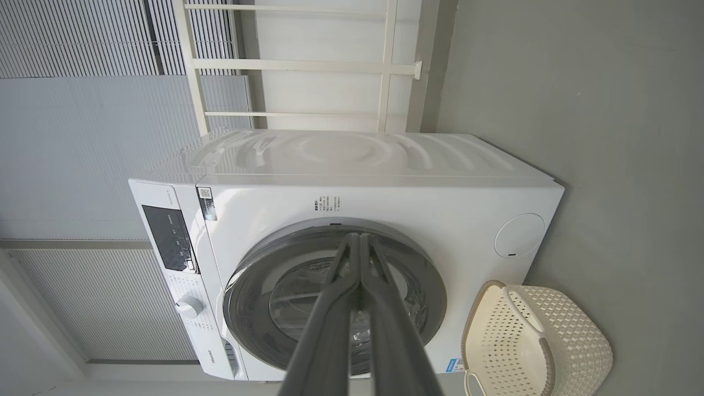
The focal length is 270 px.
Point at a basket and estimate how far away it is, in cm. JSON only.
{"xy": [550, 341], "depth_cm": 38.1}
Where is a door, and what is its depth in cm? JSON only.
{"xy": [242, 297], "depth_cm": 51.6}
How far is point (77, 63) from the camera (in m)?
1.021
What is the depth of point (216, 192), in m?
0.448
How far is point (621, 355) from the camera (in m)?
0.386
